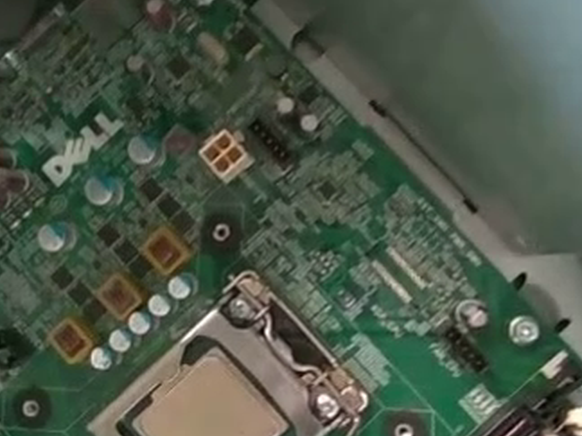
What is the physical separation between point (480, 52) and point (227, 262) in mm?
102

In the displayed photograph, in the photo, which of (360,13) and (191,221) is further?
(191,221)

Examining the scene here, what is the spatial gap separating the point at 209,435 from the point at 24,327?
0.06 m

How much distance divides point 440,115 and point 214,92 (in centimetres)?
6.9

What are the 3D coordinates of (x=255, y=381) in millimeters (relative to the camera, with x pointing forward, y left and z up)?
(194, 10, -45)

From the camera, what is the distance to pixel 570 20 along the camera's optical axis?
91mm

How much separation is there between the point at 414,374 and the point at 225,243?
0.06 meters

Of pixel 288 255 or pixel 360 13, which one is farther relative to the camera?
pixel 288 255

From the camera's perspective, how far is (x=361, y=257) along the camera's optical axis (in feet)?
0.66

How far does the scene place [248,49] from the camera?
0.20 meters

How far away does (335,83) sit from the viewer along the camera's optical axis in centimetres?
21.1

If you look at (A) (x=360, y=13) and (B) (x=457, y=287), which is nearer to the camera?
(A) (x=360, y=13)

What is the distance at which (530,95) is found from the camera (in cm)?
11.9

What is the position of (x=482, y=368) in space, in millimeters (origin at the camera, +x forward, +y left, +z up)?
(190, -51, -40)

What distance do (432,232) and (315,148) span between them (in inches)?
1.59

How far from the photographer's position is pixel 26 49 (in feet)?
0.68

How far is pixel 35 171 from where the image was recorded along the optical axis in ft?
0.68

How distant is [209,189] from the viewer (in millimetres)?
203

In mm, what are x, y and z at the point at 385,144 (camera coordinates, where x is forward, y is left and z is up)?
(205, -27, 21)

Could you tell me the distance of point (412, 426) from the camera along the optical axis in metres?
0.20

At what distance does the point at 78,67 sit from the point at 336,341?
10.9 cm
